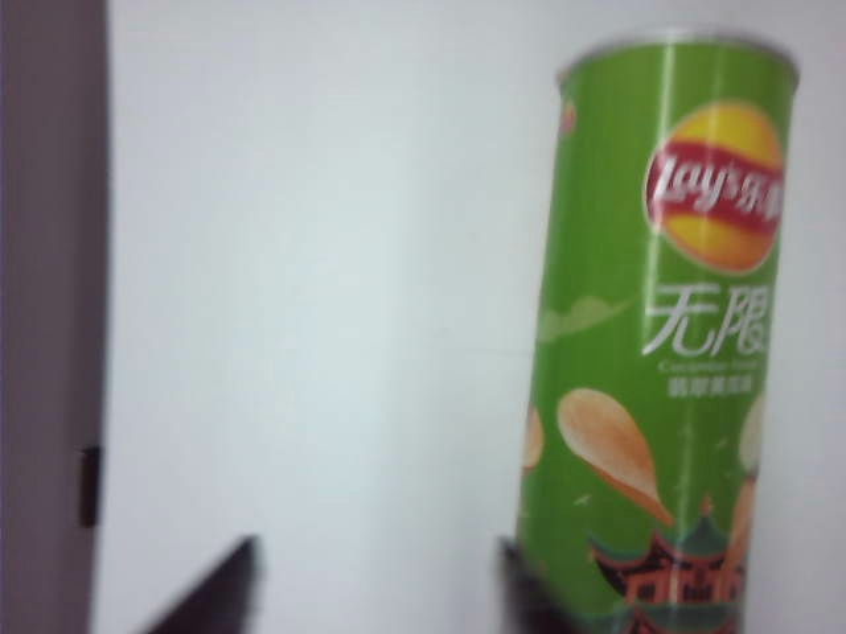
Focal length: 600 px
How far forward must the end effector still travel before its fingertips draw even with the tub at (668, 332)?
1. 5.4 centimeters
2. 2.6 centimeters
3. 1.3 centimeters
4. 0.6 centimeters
1. 5.4 centimeters
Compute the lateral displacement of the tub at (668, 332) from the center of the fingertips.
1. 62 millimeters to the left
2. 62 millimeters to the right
2. 62 millimeters to the right
